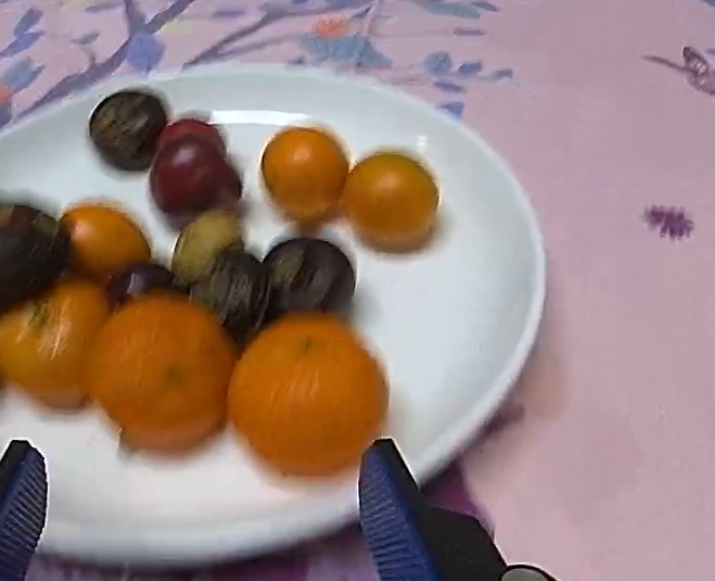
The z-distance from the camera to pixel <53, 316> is 19 centimeters.
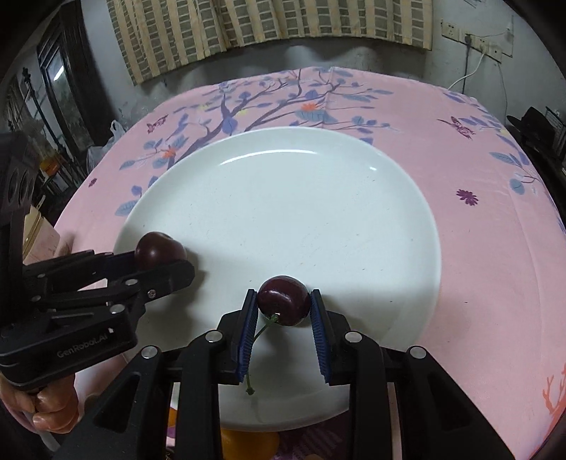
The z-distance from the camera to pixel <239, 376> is 6 centimeters.
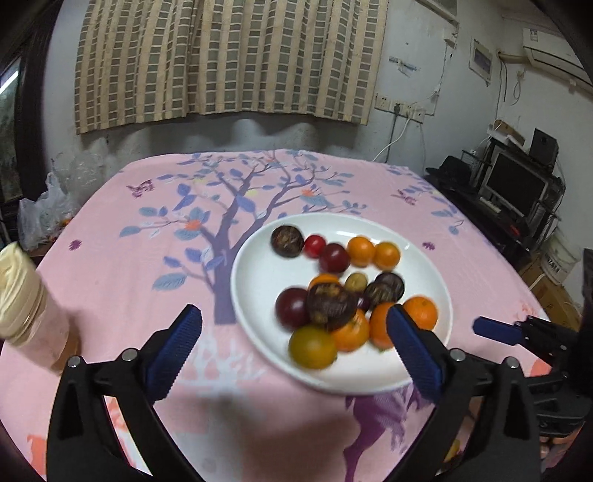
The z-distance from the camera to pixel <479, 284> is 29 centimeters.
